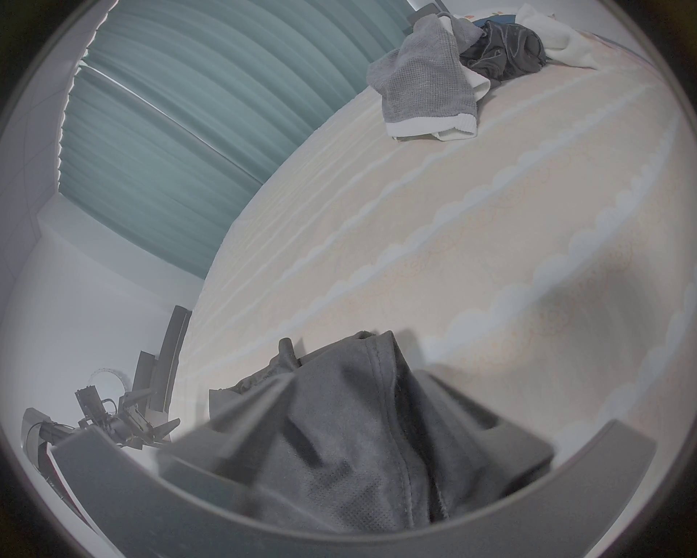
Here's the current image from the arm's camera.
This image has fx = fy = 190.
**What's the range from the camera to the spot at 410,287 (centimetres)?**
12.5 cm

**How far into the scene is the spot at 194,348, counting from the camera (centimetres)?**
52.4 cm

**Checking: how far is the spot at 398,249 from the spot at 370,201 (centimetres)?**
8.3 cm

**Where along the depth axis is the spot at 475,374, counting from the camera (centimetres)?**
7.8 cm

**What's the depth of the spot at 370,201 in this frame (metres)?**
0.198 m

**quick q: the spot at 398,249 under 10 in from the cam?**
Yep

